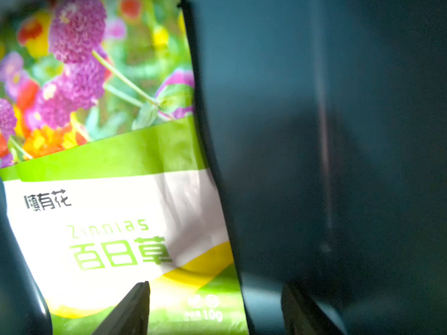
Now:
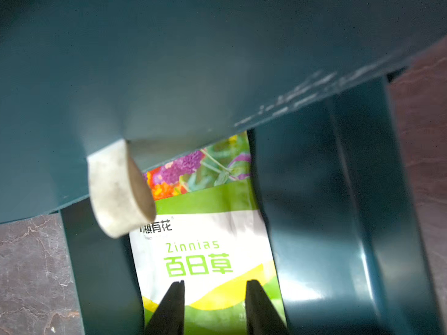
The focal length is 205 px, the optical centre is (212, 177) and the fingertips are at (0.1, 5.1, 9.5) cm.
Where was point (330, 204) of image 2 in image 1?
[300, 154]
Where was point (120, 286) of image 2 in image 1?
out of view
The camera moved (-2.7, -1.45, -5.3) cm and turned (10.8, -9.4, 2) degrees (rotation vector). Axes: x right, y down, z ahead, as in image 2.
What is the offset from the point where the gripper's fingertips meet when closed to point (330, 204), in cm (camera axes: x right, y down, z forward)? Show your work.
In image 1: (300, 154)
Lens distortion: small, but non-square pixels can throw off triangulation
Depth by eye: about 13.9 cm
Right of the camera = (x - centre x) * depth / focal length = (330 - 212) * 13.9 / 205 = 8.0 cm
Down from the camera = (y - centre y) * depth / focal length = (204 - 177) * 13.9 / 205 = 1.8 cm
Offset = (right, down, depth) - fingertips = (8.0, 1.8, 13.9) - (0.1, 5.1, 9.5) = (7.9, -3.3, 4.4) cm
Between the fingers? no
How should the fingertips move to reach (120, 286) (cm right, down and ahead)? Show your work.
In image 1: out of view, so can't triangulate
Depth by eye: about 16.8 cm
Right of the camera: about -7.5 cm
Down from the camera: about 8.4 cm
Offset = (right, down, depth) - fingertips = (-7.5, 8.4, 16.8) - (0.1, 5.1, 9.5) = (-7.6, 3.3, 7.3) cm
Between the fingers? no
